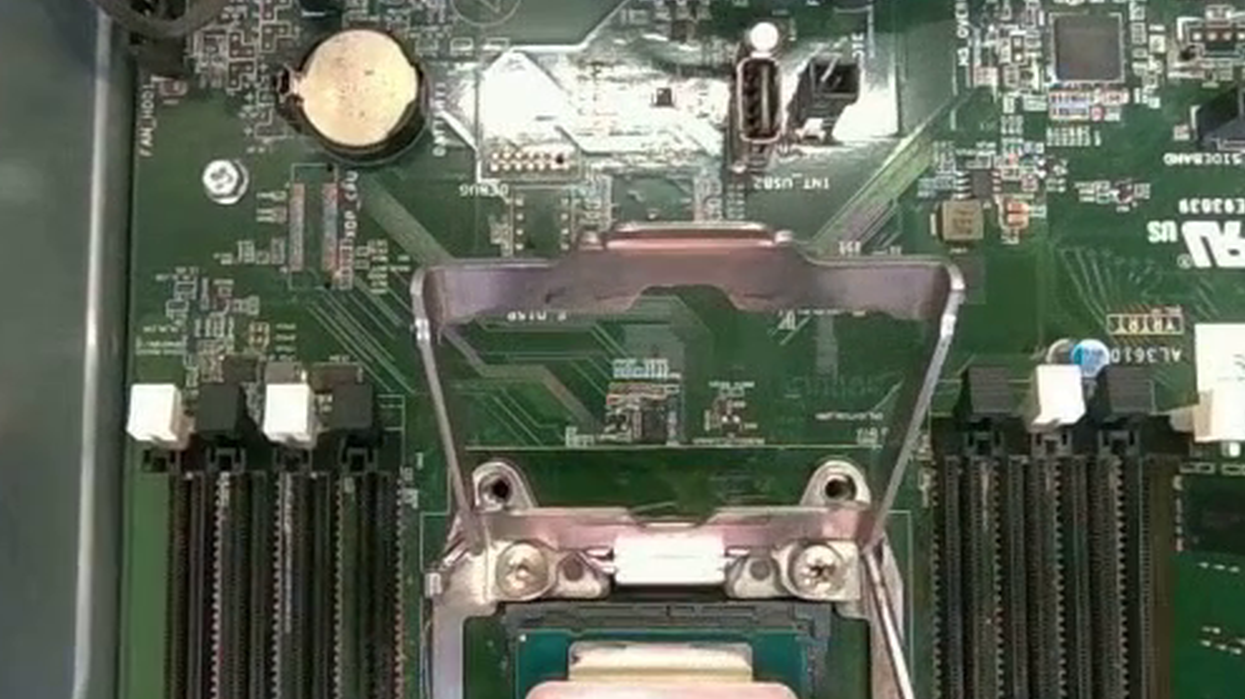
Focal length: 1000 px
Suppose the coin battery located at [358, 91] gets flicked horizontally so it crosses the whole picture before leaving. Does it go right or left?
right
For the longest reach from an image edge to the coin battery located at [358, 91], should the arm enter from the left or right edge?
right
